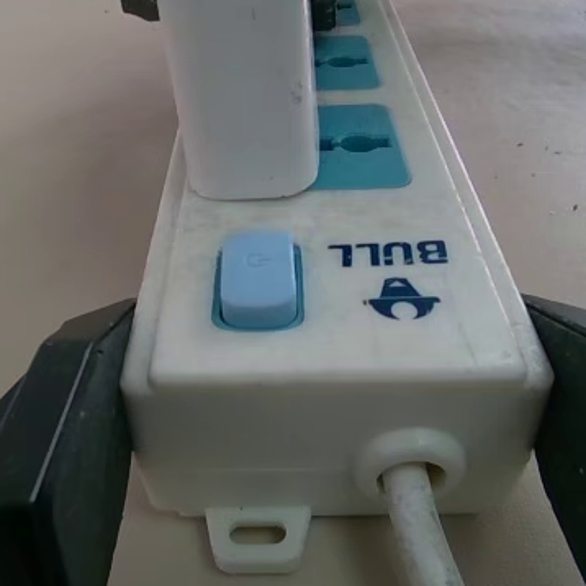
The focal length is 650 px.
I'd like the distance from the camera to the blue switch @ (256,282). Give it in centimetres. 9.2 centimetres
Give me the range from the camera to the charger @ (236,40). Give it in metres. 0.096 metres
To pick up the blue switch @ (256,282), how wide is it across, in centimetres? 1.2 centimetres
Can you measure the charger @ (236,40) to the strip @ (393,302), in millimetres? 45 millimetres
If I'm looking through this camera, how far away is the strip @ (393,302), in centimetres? 9.3 centimetres
